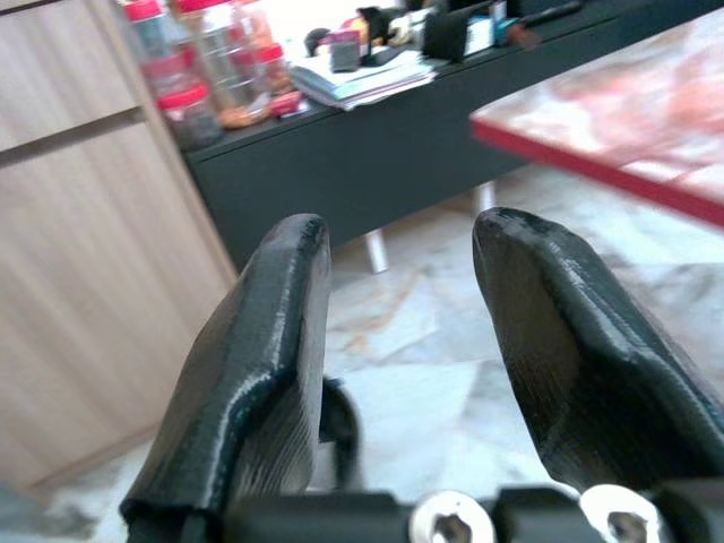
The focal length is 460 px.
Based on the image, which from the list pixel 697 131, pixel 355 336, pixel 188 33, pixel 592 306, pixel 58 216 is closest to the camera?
pixel 592 306

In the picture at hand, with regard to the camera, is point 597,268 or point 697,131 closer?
point 597,268

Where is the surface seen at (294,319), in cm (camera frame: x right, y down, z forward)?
(-0.9, 0.7, 6.2)

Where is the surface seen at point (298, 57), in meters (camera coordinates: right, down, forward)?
(-0.156, -0.534, 1.176)

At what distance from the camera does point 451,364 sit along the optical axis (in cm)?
108.8

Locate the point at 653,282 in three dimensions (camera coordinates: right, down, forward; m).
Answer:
(0.738, 0.040, 1.153)

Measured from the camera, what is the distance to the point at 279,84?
3.536 feet

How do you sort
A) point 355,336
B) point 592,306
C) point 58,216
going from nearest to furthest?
point 592,306
point 58,216
point 355,336

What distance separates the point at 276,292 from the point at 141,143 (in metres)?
0.756

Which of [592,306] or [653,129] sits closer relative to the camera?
[592,306]

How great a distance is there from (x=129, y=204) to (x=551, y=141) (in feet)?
2.193

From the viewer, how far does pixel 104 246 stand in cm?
77.5

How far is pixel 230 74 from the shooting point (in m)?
0.979

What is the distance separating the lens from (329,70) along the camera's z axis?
1.012 m

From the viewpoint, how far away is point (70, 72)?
63.5 centimetres

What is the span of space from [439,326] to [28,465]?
0.936 meters

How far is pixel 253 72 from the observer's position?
3.267 ft

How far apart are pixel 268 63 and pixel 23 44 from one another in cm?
52.1

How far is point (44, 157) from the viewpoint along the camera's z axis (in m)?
0.674

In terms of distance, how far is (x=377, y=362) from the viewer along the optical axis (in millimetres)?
1142

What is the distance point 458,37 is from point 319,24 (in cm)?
43.3

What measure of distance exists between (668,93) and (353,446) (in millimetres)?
649

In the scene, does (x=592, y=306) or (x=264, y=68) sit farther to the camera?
(x=264, y=68)
